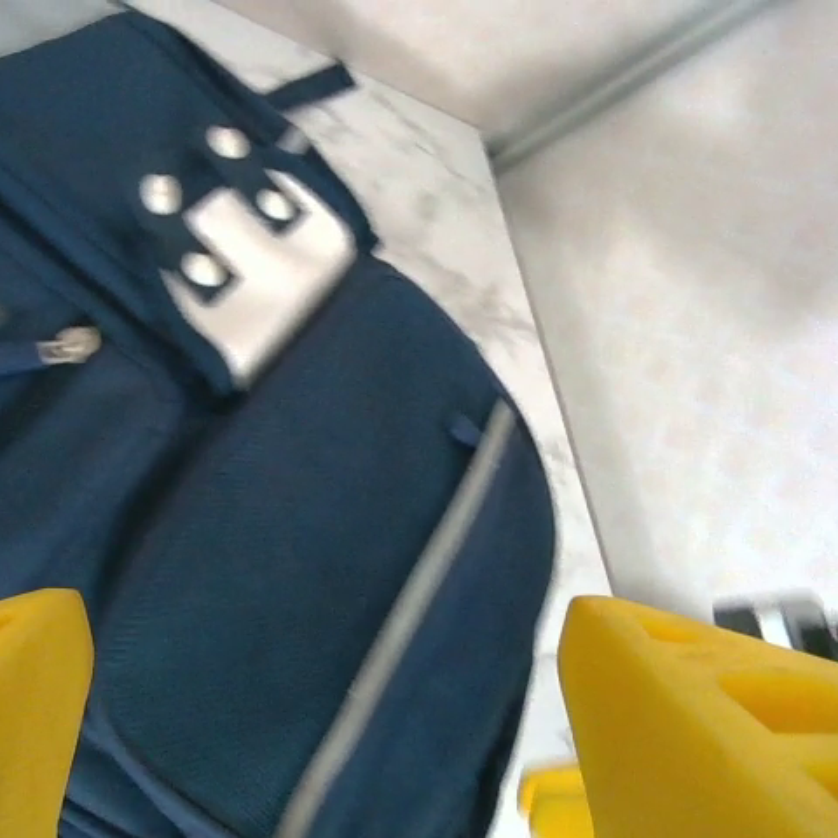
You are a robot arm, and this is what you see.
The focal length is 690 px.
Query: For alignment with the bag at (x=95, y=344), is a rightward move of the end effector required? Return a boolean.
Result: False
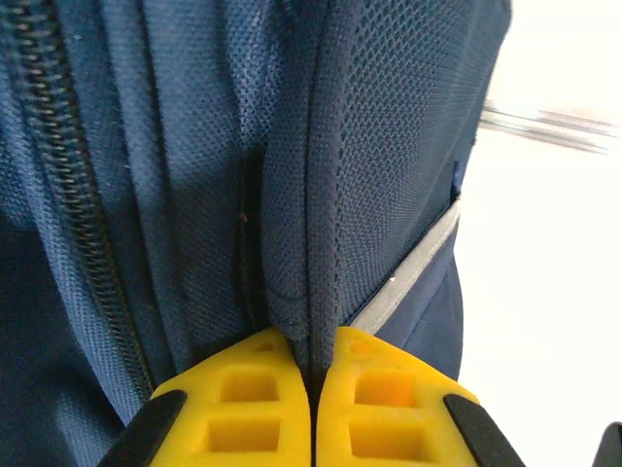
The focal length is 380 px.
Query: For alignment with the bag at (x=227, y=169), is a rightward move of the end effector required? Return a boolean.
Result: False
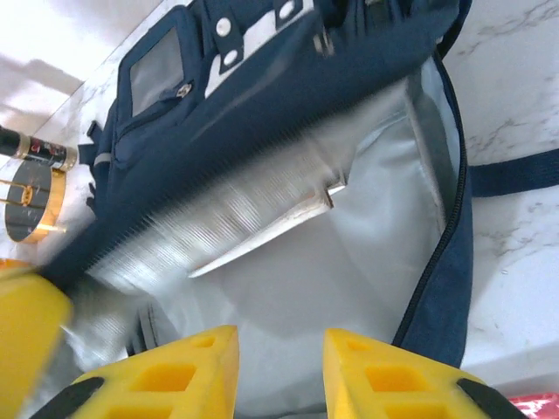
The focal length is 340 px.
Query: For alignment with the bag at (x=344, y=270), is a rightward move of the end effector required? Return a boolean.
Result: True
